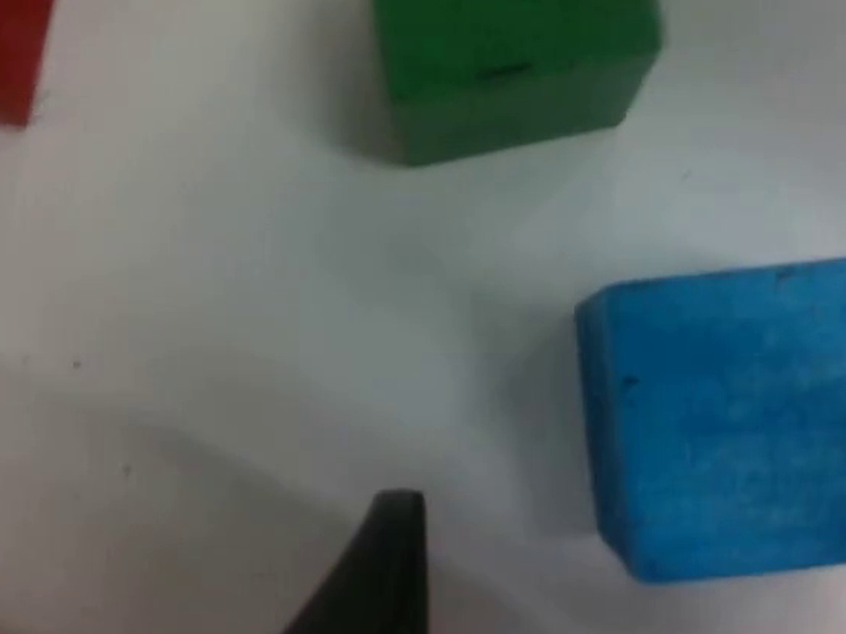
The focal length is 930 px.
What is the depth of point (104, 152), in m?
0.212
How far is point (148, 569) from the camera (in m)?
0.202
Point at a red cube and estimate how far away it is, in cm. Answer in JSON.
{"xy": [5, 14], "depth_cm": 19.8}
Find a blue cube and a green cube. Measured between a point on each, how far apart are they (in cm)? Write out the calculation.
Blue cube: pixel (759, 417), depth ≈ 15.4 cm
Green cube: pixel (498, 29), depth ≈ 16.0 cm
Gap in the image plane ≈ 7.8 cm
Depth gap = 16.0 − 15.4 = 0.6 cm
Total distance = √(gap in the image plane² + depth gap²) = √(7.8² + 0.6²) = 7.8 cm
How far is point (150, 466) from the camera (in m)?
0.204
